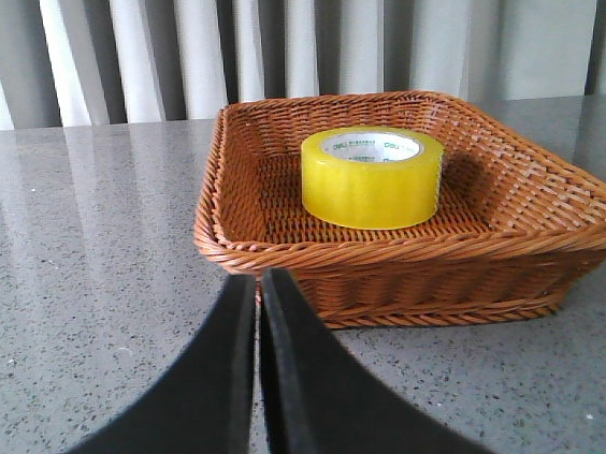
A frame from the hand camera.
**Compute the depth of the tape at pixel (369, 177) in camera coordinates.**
15.0 in

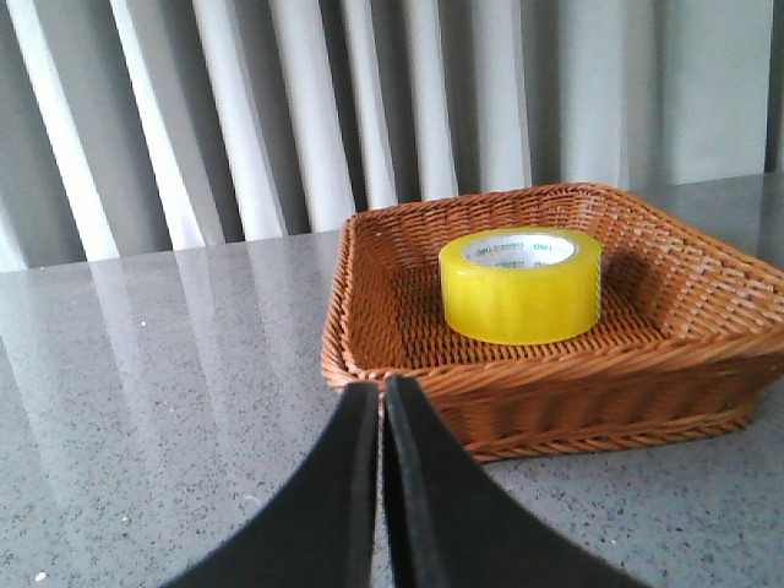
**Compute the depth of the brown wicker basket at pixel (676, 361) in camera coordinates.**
10.3 in

